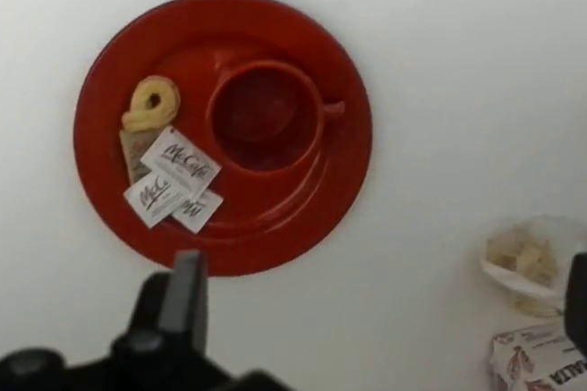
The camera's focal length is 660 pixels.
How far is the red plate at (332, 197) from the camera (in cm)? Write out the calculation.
Physical span ~ 26.0 cm
Edges: (76, 103), (369, 162)
Span in the image = sqrt((369 - 76)**2 + (162 - 103)**2) = 299 px
Distance = focal length * physical span / span in the image = 660 * 26.0 / 299 = 57.4 cm
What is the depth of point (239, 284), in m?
0.65
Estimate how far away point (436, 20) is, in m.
0.57
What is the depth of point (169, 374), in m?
0.11
